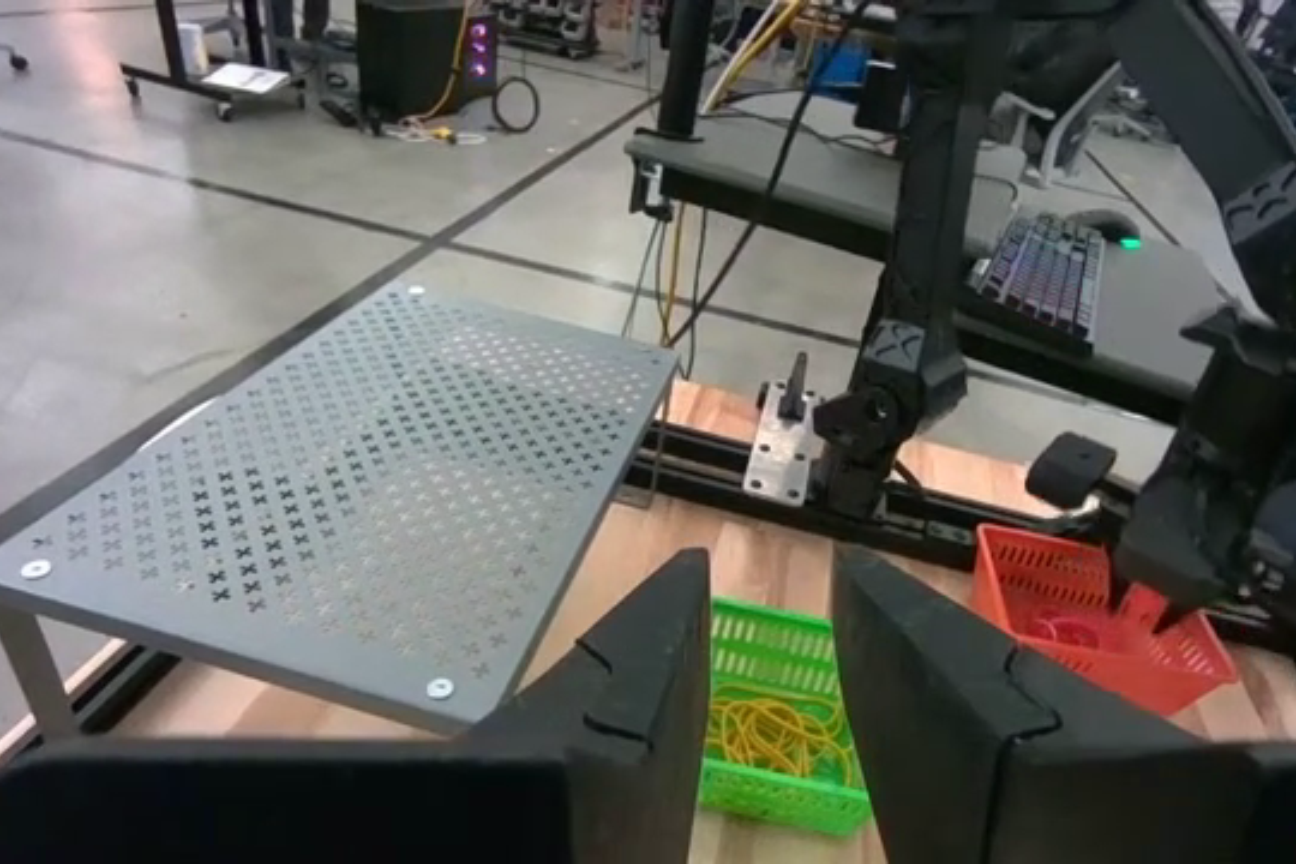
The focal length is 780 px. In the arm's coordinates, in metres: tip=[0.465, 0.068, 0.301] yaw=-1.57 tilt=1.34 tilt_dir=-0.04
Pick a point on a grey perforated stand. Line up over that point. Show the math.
Grey perforated stand: pixel (363, 490)
Spot straight below the gripper: below the image
Gap right in the image ~ -0.149 m
Gap up in the image ~ 0.217 m
Image right, in the arm's axes = (cos(yaw), sin(yaw)) = (cos(-1.57), sin(-1.57)) = (0.001, -1.000)
Image up, in the arm's axes = (-sin(yaw), cos(yaw)) = (1.000, 0.001)
Move = gap right * image right + gap up * image up = -0.149 * (0.001, -1.000) + 0.217 * (1.000, 0.001) = (0.217, 0.149) m
New position = tip + move = (0.465, 0.068) + (0.217, 0.149) = (0.682, 0.217) m
Length of the move = sqrt(0.217**2 + 0.149**2) = 0.263 m
Lined up already (within 0.02 m)? 0.263 >= 0.02, so no
